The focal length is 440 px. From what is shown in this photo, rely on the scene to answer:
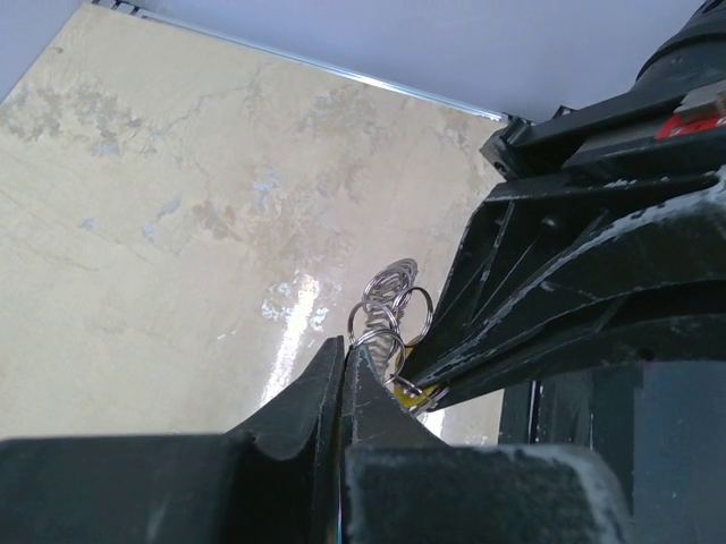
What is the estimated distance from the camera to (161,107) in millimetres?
596

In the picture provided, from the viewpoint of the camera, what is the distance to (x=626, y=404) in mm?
509

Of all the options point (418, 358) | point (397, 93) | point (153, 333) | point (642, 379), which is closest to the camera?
point (418, 358)

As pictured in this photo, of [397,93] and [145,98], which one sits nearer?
[145,98]

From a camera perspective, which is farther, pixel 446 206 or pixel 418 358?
pixel 446 206

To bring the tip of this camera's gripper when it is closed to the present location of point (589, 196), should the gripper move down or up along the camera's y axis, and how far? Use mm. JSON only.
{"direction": "up", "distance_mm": 45}

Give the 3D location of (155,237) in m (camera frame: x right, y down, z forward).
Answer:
(-0.254, -0.045, 0.522)

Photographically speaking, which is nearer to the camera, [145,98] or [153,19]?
[145,98]

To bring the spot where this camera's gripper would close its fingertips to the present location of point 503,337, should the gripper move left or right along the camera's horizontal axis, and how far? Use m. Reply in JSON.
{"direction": "right", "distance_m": 0.049}

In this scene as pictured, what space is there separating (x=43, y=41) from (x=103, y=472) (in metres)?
0.79

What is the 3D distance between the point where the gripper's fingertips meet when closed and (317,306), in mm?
371

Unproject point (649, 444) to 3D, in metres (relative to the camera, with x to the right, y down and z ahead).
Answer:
(0.316, 0.191, 0.494)

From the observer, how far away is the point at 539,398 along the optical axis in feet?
1.66

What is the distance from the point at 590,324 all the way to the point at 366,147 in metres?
0.53

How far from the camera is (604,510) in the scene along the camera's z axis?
31mm

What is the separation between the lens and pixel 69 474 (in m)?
0.03

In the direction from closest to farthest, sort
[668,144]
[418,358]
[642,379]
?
[668,144]
[418,358]
[642,379]

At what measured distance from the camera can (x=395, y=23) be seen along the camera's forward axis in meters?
0.62

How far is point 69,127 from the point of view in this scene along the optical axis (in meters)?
0.56

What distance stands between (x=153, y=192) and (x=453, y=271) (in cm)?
48.6

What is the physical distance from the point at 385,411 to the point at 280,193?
0.51 metres

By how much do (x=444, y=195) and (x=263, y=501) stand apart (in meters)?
0.58

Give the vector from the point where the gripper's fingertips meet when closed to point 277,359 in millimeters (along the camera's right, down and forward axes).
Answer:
(-94, 68, 338)

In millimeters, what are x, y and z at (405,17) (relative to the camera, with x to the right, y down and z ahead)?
(49, -361, 613)

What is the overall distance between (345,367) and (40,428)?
46.4 cm

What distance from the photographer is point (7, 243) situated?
496mm

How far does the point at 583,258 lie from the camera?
0.11 m
